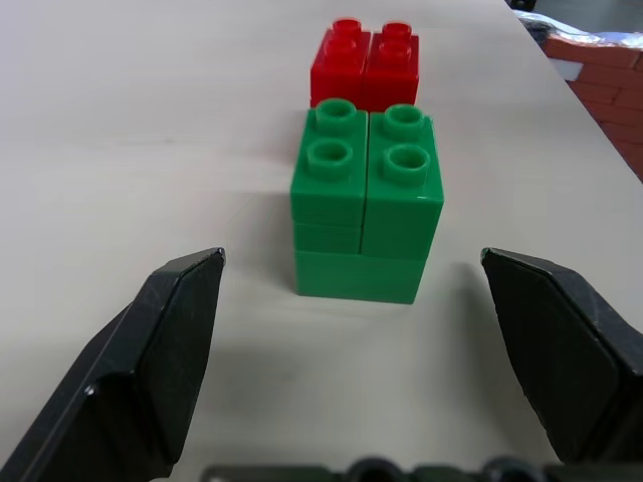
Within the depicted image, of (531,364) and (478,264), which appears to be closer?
(531,364)

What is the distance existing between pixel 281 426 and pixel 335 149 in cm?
6.0

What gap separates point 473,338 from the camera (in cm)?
9.7

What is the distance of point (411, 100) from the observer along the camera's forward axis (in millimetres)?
122

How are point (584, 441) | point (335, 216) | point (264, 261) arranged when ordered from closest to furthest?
point (584, 441) < point (335, 216) < point (264, 261)

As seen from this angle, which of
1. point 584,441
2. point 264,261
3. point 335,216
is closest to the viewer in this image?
point 584,441

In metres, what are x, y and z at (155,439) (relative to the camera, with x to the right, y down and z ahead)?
(-0.027, 0.032, 0.064)

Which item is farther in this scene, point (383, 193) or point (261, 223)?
point (261, 223)

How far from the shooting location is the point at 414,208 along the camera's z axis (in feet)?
0.265

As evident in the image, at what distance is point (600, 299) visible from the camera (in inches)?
2.68

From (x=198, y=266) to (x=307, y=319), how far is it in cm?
3.1

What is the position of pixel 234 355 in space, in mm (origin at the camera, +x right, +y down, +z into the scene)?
(-20, 26, 92)

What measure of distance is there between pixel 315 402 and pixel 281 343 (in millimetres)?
16

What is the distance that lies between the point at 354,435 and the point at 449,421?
2.1cm

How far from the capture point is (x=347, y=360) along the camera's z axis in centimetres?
9.3

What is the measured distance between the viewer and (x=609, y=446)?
0.061 meters

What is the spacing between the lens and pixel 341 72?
0.389 ft

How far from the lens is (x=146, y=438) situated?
0.063 meters

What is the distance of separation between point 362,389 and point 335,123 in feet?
0.200

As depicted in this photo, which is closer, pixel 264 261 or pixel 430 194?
pixel 430 194

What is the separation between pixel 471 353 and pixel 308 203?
0.053m

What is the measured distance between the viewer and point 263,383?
88 millimetres

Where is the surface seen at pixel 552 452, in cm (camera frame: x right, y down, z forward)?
(4.7, 4.2, 7.9)
